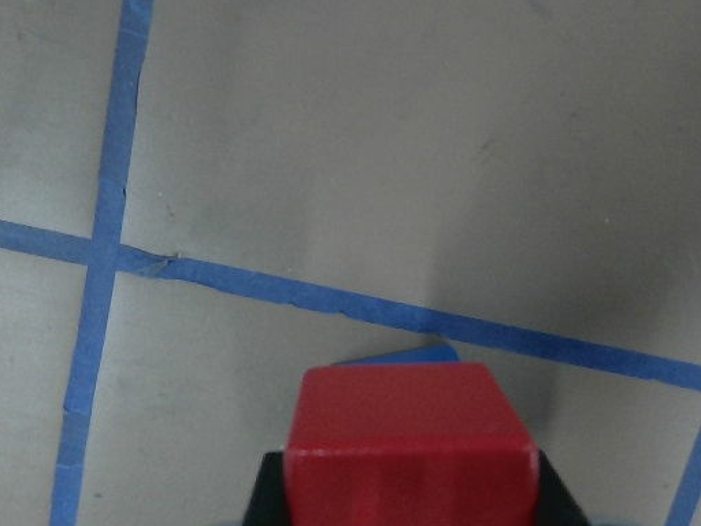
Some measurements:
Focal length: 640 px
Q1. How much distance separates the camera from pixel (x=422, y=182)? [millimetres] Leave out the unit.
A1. 223

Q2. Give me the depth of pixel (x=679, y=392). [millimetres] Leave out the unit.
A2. 241

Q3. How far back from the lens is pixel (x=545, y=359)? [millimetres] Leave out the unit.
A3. 238

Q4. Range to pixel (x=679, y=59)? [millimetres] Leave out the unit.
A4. 215

